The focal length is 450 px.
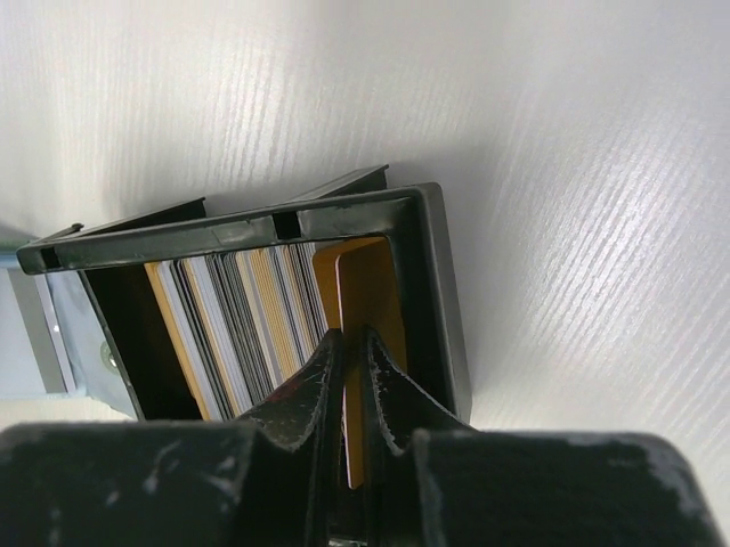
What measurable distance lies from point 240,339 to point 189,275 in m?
0.03

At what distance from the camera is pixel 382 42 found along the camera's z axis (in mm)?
163

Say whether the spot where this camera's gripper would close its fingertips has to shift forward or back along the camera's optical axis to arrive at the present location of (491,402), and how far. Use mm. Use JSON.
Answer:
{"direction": "forward", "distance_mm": 52}

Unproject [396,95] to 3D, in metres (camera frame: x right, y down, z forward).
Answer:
(0.012, -0.069, 0.168)

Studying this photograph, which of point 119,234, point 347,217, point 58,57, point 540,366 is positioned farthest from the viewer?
point 58,57

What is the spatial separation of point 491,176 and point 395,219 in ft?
0.24

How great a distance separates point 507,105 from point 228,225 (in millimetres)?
105

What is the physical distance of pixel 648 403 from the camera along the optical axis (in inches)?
7.02

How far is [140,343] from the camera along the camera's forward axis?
20.3 cm

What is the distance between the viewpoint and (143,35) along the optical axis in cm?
19.2

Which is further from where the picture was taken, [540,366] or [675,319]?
[540,366]

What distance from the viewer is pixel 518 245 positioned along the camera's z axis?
173 millimetres

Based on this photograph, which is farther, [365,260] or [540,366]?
[540,366]

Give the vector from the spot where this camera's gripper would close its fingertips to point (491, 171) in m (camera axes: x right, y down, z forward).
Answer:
(0.051, -0.060, 0.018)

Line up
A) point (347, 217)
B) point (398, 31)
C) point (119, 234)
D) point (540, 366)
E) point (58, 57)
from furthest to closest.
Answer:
point (58, 57) → point (540, 366) → point (398, 31) → point (119, 234) → point (347, 217)

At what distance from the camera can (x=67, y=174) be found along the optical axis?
0.23 m

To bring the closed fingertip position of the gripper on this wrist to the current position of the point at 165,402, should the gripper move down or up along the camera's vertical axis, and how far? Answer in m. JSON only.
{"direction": "down", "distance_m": 0.041}

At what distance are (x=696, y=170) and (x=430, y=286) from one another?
0.10m

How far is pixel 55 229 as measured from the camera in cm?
25.1

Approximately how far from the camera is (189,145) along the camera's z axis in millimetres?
204

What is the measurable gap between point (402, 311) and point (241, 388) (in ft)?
0.31

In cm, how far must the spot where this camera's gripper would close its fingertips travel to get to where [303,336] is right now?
2.2

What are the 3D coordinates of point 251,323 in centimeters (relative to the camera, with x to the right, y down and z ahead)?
(-4.2, 1.7, 16.7)

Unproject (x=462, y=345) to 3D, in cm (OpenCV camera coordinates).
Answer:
(4.0, 2.8, 18.2)

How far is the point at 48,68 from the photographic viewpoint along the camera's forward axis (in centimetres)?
21.3

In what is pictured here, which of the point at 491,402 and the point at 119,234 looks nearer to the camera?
the point at 119,234

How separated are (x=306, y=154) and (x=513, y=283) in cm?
10.0
